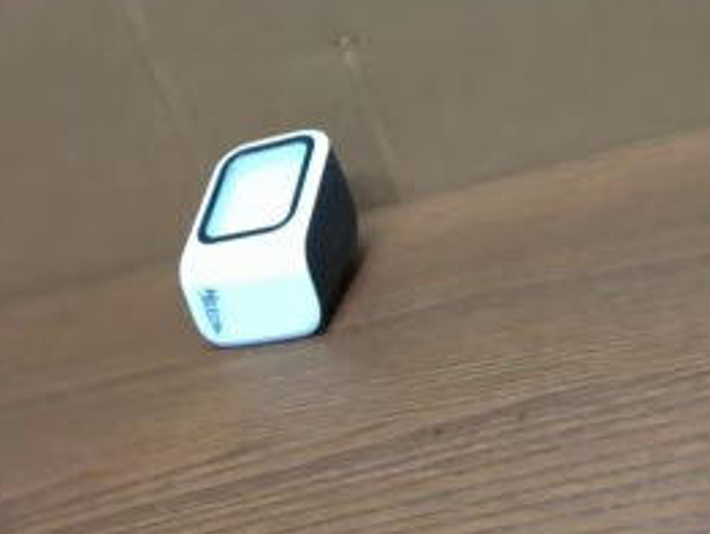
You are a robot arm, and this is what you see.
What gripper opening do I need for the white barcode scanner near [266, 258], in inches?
About 4.6 in

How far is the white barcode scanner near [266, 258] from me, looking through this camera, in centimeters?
About 51.5 cm

